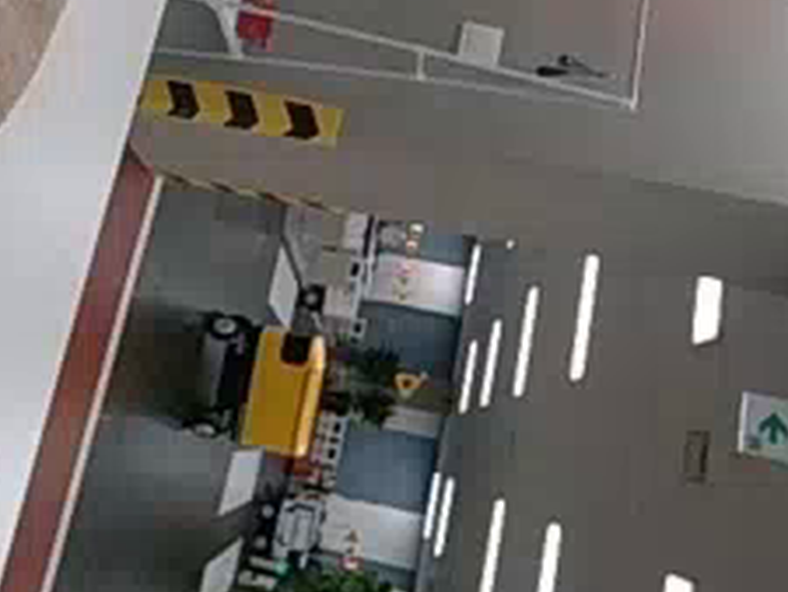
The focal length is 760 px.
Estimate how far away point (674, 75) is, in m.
2.203
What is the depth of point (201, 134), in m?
2.509
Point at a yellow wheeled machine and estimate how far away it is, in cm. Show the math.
Location: (260, 362)
Edge pixels: (243, 443), (270, 326)
Size in pixels = √((270 - 243)² + (443 - 326)²) = 120 px
True size ≈ 69.8 cm
Depth = focal length · true size / size in pixels = 760 · 69.8 / 120 = 442.1 cm
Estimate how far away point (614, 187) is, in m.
2.214
